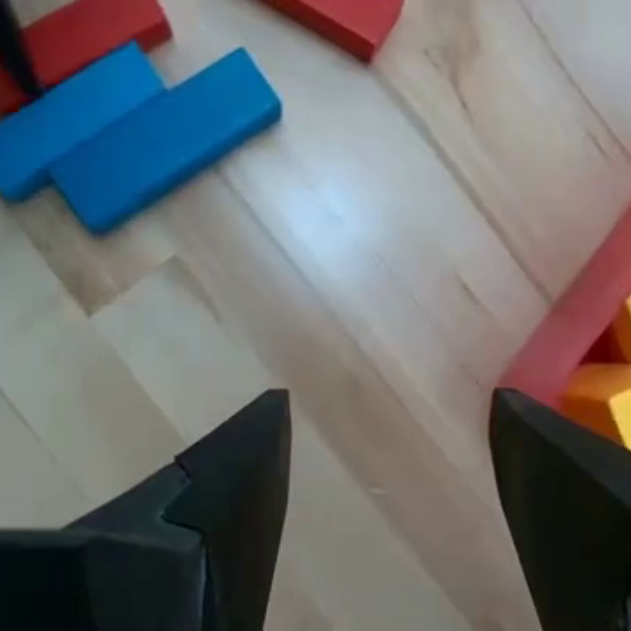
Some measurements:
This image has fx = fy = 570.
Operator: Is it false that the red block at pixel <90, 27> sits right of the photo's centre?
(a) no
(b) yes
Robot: (b) yes
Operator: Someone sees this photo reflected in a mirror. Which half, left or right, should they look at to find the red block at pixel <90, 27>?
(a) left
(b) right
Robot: (b) right
